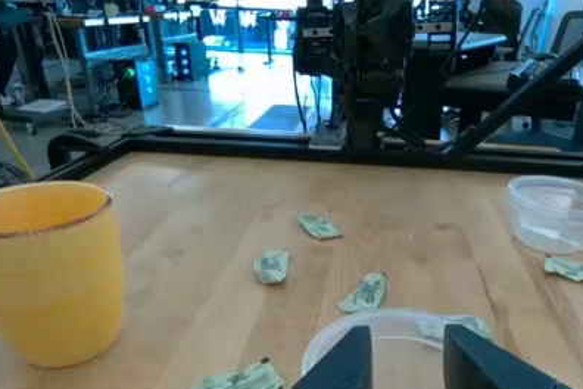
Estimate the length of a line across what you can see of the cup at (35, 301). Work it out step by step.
True span ~ 11.9 cm
Edge pixels: (14, 186), (47, 366)
Span in the image = sqrt((47 - 14)**2 + (366 - 186)**2) = 183 px
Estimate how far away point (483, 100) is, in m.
1.112
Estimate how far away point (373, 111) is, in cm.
71.7
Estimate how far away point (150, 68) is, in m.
4.402
